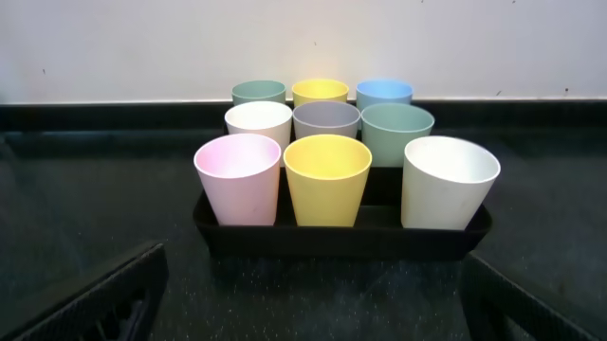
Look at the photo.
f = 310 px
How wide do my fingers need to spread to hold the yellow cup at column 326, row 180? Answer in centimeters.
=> About 6.5 centimeters.
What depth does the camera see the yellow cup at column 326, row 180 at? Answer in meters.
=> About 0.237 meters.
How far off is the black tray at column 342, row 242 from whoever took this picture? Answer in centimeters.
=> About 26.9 centimeters.
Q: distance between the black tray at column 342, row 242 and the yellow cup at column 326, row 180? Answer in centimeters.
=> About 6.7 centimeters.
